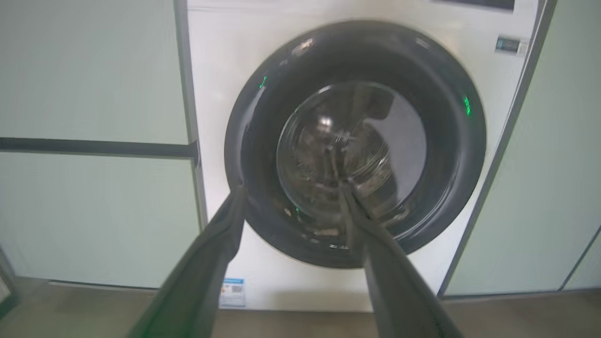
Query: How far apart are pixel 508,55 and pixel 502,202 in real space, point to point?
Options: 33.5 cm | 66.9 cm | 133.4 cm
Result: 33.5 cm
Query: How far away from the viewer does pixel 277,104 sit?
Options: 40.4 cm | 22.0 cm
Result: 40.4 cm
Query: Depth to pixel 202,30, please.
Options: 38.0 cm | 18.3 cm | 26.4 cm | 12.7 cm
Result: 38.0 cm
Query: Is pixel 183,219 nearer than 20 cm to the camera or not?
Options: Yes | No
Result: No
